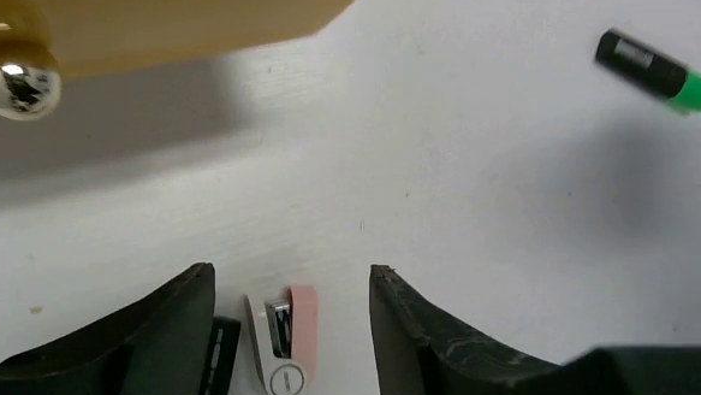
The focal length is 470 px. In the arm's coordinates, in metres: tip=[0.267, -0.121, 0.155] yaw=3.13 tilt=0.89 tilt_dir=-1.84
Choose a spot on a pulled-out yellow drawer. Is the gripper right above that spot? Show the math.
Pulled-out yellow drawer: pixel (112, 17)
Going straight down, the gripper lands at: (228, 239)
Error right in the image ≈ -0.052 m
Error up in the image ≈ 0.073 m
Image right, in the arm's axes = (cos(yaw), sin(yaw)) = (cos(3.13), sin(3.13)) = (-1.000, 0.012)
Image up, in the arm's axes = (-sin(yaw), cos(yaw)) = (-0.012, -1.000)
Move = error right × image right + error up × image up = -0.052 × (-1.000, 0.012) + 0.073 × (-0.012, -1.000) = (0.051, -0.074) m
Target = tip + move = (0.267, -0.121) + (0.051, -0.074) = (0.318, -0.195) m
Distance to move = √(0.051² + (-0.074)²) = 0.090 m
Lined up (within 0.02 m)? 0.090 ≥ 0.02, so no
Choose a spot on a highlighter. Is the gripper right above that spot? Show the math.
Highlighter: pixel (637, 63)
Going straight down, the gripper lands at: (228, 239)
Error right in the image ≈ 0.304 m
Error up in the image ≈ 0.129 m
Image right, in the arm's axes = (cos(yaw), sin(yaw)) = (cos(3.13), sin(3.13)) = (-1.000, 0.012)
Image up, in the arm's axes = (-sin(yaw), cos(yaw)) = (-0.012, -1.000)
Move = error right × image right + error up × image up = 0.304 × (-1.000, 0.012) + 0.129 × (-0.012, -1.000) = (-0.306, -0.125) m
Target = tip + move = (0.267, -0.121) + (-0.306, -0.125) = (-0.039, -0.246) m
Distance to move = √((-0.306)² + (-0.125)²) = 0.331 m
Lined up (within 0.02 m)? 0.331 ≥ 0.02, so no
